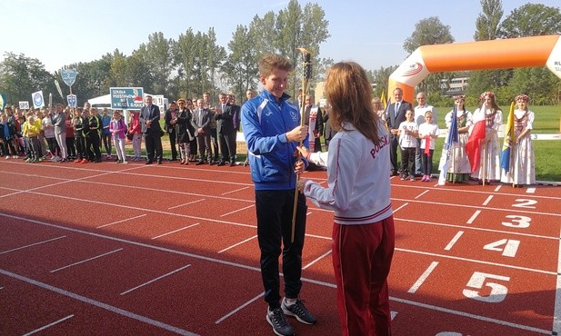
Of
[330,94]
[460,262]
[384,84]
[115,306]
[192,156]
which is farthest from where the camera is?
[384,84]

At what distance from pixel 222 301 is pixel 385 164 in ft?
7.67

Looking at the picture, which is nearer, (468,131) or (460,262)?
(460,262)

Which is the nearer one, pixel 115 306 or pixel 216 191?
pixel 115 306

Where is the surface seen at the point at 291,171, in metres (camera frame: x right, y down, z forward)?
(0.09, 0.03, 3.30)

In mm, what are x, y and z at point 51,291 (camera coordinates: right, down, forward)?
(-2502, 1355, 4434)

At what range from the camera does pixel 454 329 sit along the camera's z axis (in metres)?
3.42

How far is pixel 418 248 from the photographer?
5.40m

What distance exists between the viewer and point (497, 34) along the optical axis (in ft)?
207

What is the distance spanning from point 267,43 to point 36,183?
172 ft

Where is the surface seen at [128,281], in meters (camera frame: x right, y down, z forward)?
(-1.72, 1.29, 4.59)

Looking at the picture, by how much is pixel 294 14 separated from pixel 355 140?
5599 centimetres

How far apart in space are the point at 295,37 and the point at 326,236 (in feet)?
173

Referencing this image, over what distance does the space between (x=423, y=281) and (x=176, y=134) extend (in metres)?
11.2

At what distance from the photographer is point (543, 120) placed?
92.2 feet

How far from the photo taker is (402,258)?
199 inches

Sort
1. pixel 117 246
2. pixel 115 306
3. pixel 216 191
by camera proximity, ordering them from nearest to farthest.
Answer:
pixel 115 306 < pixel 117 246 < pixel 216 191

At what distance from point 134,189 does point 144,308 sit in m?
6.60

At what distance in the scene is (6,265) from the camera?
528 cm

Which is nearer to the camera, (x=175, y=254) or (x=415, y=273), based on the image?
(x=415, y=273)

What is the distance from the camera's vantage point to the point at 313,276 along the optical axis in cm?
459

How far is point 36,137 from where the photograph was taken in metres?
16.1

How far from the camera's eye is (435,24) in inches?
2569
